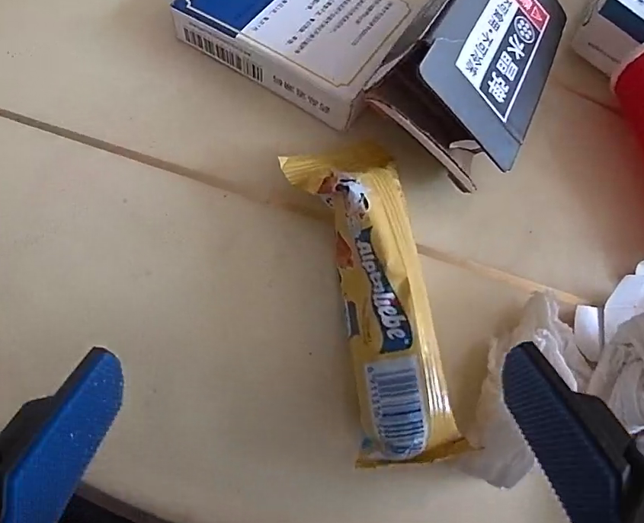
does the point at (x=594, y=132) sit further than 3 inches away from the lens Yes
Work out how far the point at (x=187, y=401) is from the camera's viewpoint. 5.6 inches
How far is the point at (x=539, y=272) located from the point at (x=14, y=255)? 7.8 inches
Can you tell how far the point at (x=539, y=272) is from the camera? 6.4 inches
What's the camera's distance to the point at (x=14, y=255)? 5.9 inches
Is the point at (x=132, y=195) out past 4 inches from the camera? Yes
